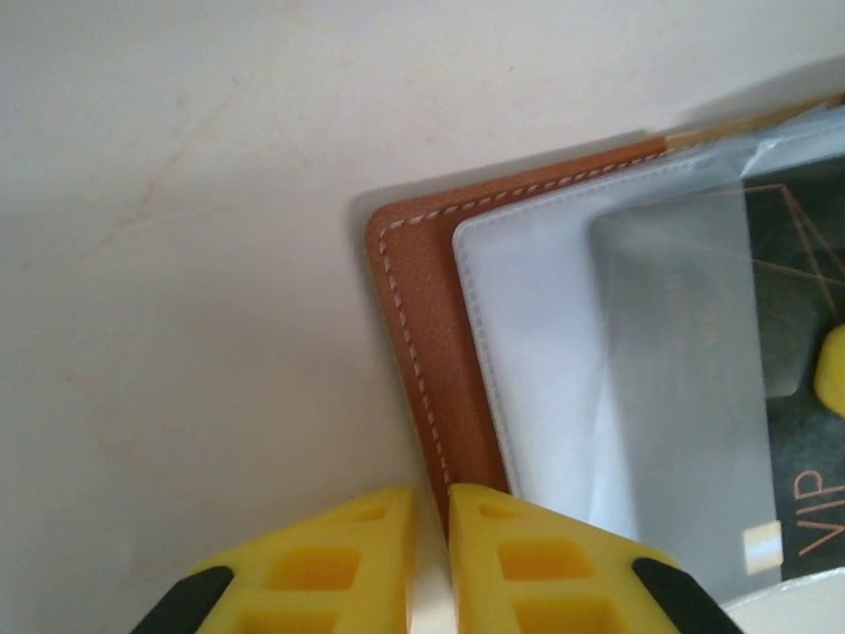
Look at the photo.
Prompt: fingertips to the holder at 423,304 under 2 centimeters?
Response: no

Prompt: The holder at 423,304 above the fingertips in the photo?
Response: yes

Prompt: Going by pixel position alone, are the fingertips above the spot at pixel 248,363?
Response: no

